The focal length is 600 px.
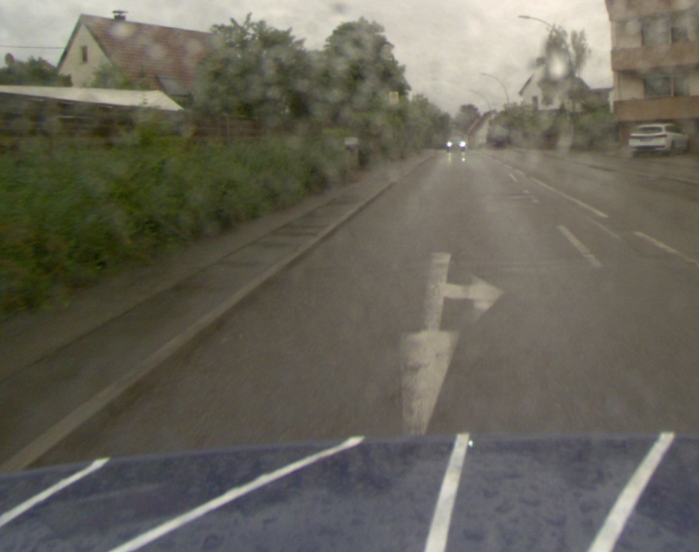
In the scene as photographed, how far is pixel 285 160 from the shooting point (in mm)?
12759

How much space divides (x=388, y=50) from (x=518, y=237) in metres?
45.2

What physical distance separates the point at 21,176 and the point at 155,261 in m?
1.71

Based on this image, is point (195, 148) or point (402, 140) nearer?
point (195, 148)

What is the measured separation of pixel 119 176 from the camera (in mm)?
7114

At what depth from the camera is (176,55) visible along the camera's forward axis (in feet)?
120

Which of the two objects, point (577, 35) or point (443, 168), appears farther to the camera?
point (577, 35)

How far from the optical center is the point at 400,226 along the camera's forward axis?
10598 mm

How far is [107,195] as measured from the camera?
698 cm

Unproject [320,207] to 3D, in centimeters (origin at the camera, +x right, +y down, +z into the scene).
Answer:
(-51, -144, 1290)

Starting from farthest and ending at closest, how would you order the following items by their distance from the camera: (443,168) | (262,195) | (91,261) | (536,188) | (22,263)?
(443,168) → (536,188) → (262,195) → (91,261) → (22,263)

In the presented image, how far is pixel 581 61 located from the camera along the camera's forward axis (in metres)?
63.6

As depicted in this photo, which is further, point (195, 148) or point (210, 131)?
point (210, 131)

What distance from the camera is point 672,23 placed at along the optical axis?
26.6 m

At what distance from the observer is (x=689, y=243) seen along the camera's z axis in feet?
24.5

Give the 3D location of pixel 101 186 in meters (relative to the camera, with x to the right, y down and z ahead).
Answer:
(-2.56, -1.00, 7.03)

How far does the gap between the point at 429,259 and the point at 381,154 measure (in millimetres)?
18649

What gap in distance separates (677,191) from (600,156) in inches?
605

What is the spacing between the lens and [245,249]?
8652 millimetres

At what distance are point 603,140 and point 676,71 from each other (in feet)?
19.1

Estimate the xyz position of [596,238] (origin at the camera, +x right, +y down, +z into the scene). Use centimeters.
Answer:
(353, -47, 823)

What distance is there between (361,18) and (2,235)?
166ft

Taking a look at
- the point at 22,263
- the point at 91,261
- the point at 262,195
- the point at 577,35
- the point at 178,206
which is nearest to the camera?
the point at 22,263
